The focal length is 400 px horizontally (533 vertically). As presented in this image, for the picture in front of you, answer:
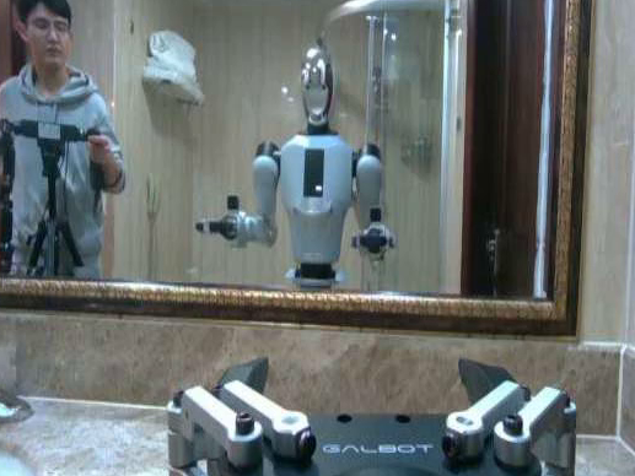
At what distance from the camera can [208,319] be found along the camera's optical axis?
0.739 metres

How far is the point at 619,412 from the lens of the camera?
2.163ft

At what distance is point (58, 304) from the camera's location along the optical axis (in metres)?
0.792

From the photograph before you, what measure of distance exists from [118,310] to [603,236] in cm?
88.9

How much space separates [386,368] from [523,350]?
0.246m

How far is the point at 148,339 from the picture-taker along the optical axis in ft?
2.491

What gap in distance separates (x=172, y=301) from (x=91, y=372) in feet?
0.638

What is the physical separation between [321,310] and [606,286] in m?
0.508

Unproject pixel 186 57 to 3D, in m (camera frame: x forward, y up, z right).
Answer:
(1.921, 0.639, -0.616)

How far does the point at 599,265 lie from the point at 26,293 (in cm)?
105.1

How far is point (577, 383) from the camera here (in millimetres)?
667

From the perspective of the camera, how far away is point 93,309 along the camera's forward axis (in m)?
0.780

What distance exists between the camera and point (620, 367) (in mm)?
659

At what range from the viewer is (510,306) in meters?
0.659

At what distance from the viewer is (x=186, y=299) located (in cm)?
74.7

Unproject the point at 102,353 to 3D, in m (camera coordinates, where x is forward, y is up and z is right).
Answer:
(0.776, -0.164, -0.403)

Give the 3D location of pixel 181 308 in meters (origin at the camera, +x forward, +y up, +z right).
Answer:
(0.750, -0.097, -0.249)
